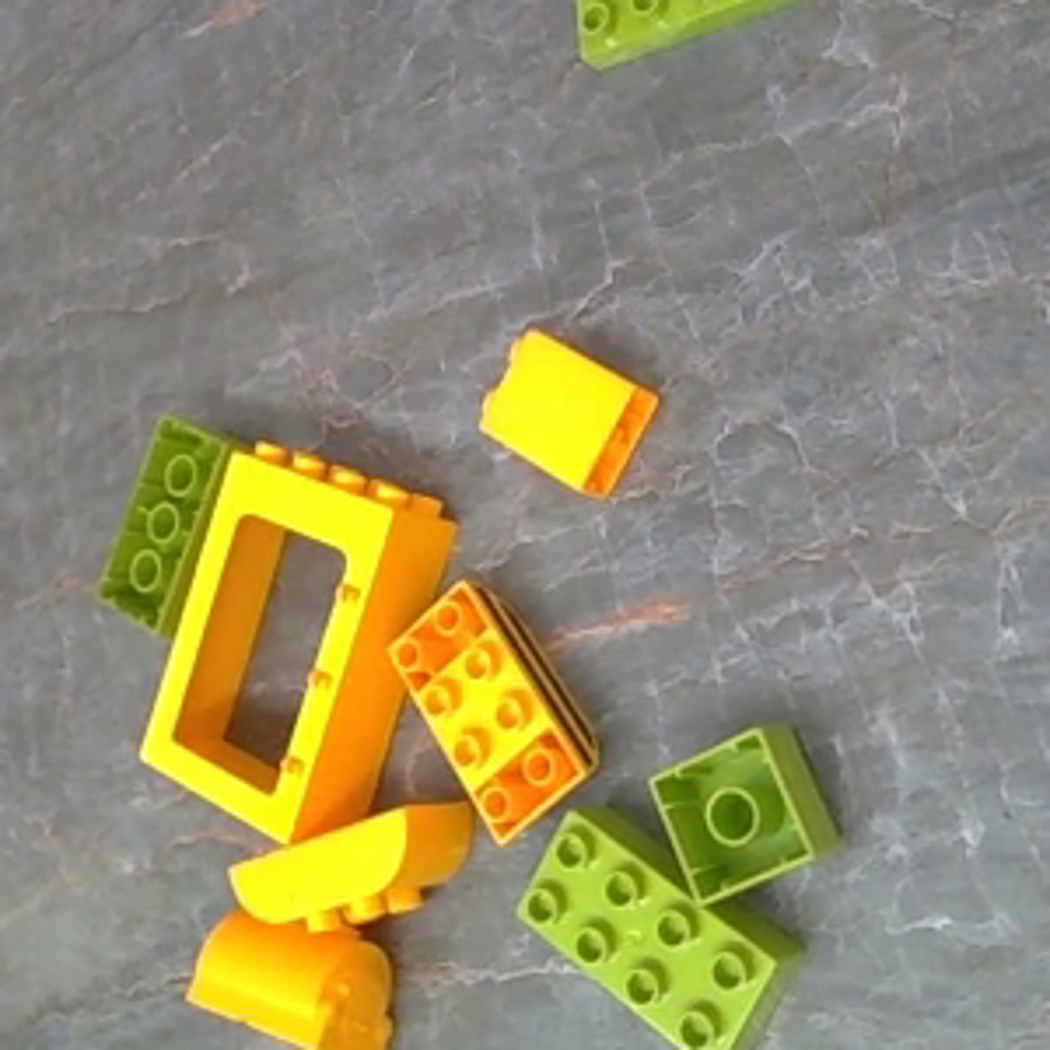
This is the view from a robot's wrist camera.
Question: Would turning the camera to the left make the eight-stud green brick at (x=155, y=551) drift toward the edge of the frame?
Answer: no

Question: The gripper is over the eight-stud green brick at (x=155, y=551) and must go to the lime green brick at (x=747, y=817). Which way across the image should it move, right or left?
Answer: right

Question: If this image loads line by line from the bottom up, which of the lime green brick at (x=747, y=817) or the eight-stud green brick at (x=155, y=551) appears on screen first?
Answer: the lime green brick

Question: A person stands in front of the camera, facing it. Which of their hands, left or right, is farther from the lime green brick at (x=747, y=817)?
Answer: right

